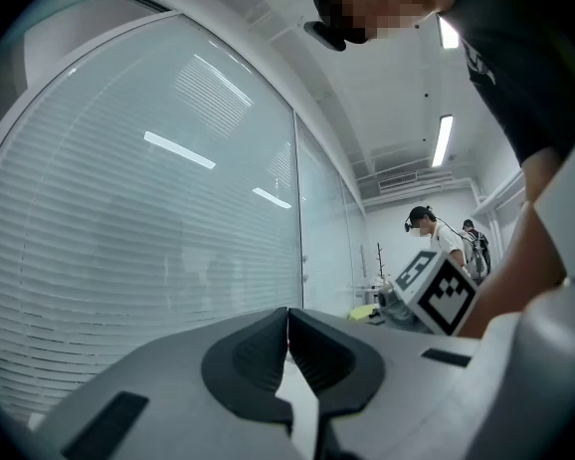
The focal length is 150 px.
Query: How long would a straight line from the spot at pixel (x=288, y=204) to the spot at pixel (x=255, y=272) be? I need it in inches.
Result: 15 inches
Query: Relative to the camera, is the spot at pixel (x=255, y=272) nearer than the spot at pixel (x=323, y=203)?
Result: yes
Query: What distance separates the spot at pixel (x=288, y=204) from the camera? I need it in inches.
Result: 29 inches
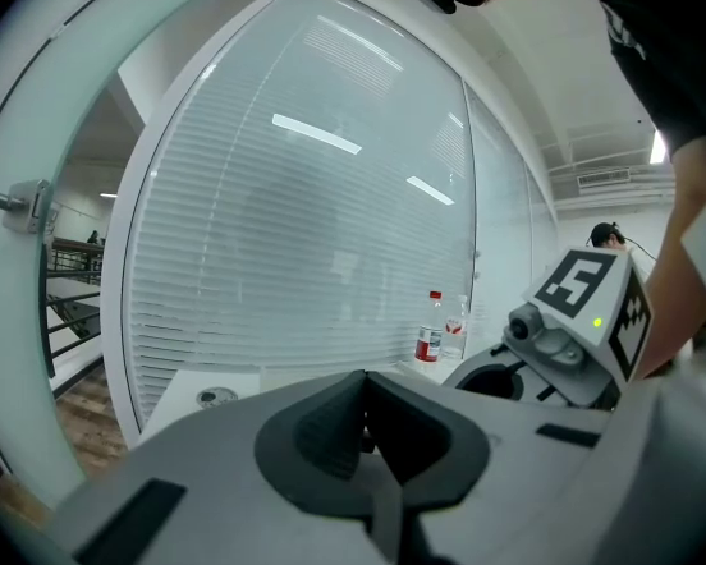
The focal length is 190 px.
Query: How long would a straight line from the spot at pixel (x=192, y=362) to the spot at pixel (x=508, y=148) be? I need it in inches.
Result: 83 inches
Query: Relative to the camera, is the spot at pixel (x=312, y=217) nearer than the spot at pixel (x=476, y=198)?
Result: yes
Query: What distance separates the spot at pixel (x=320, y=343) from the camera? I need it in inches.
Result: 19 inches
